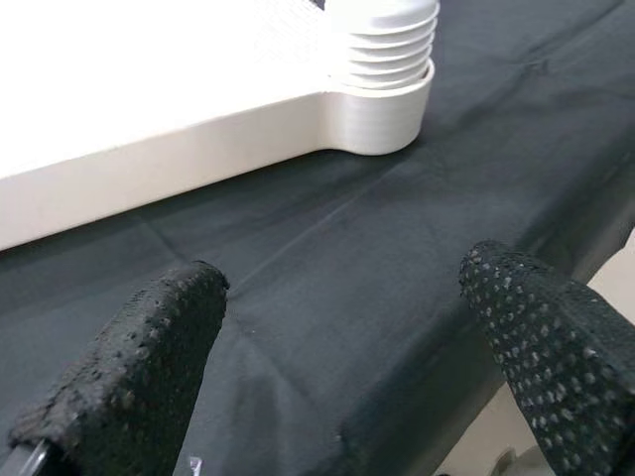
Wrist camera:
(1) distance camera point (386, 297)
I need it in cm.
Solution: That's 17 cm.
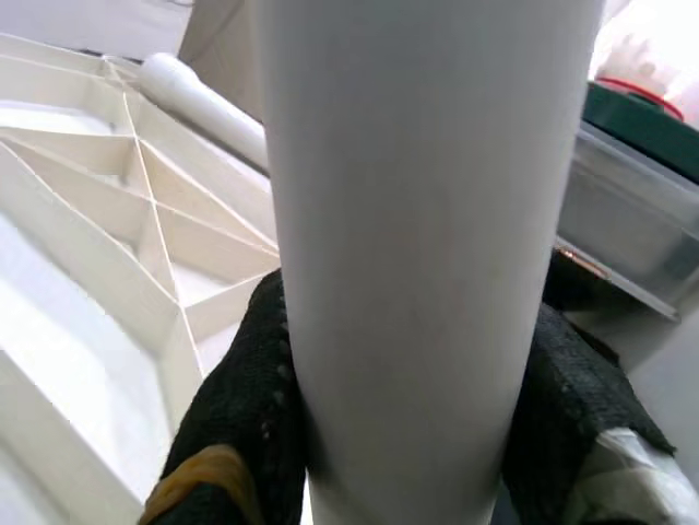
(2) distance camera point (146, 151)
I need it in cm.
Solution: That's 31 cm.
